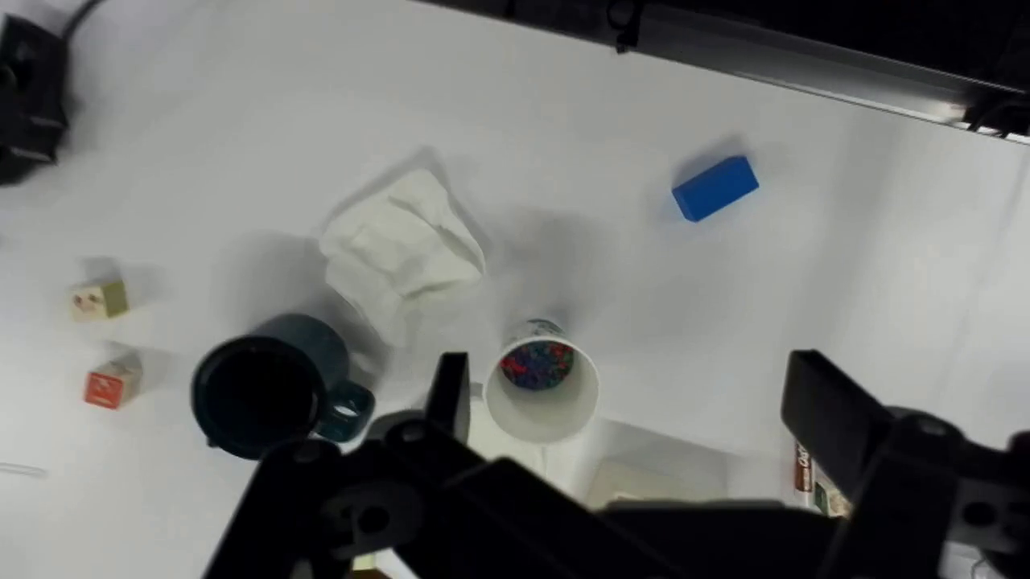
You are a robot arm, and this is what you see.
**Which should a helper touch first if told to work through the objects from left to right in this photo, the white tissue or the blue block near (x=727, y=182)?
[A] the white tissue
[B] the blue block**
[A]

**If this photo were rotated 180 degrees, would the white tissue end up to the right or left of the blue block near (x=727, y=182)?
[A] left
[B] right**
[B]

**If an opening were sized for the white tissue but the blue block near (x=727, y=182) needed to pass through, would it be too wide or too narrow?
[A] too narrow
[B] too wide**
[B]

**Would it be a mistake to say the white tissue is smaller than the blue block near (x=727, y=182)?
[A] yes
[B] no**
[A]

